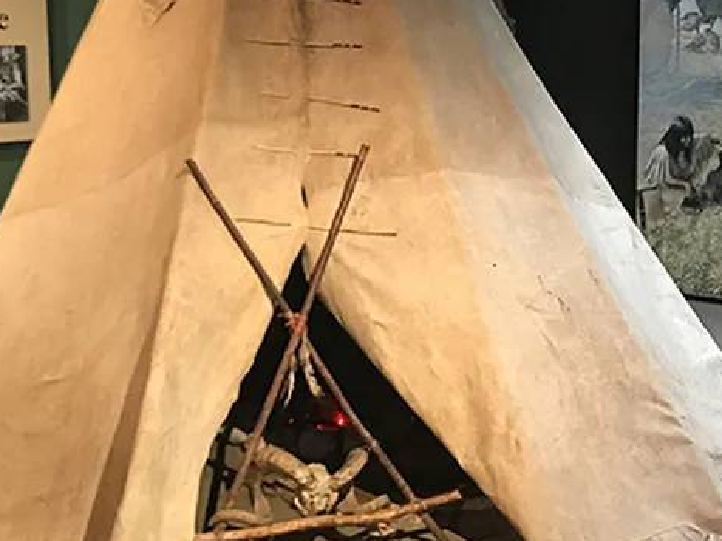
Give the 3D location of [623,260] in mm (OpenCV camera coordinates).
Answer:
(739, -28, 3807)

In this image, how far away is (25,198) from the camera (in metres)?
3.77

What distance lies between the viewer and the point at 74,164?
370 cm

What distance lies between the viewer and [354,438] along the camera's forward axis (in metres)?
3.96

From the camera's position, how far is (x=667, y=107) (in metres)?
6.78

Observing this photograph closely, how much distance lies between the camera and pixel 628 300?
3626 mm

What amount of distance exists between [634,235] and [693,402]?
59 cm

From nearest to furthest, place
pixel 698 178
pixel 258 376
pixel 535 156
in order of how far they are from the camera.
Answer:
pixel 535 156
pixel 258 376
pixel 698 178

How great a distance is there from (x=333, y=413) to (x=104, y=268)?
0.77 metres

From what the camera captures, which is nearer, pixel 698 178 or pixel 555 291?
pixel 555 291

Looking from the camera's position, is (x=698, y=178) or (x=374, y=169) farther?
(x=698, y=178)

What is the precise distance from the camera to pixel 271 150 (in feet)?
11.3

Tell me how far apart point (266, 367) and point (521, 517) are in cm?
128

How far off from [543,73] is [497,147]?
11.6ft

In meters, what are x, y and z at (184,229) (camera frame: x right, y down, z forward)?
(-0.42, -0.10, 3.26)

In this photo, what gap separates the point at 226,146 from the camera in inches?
133

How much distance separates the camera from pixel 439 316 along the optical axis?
11.0 ft

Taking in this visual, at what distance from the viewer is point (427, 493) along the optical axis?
12.5 ft

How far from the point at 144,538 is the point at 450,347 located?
2.80 feet

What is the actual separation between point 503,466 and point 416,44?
1114mm

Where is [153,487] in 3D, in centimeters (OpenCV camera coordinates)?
(-46, 48, 307)

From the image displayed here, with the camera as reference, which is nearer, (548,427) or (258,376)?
(548,427)

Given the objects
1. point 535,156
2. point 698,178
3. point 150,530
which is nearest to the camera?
point 150,530
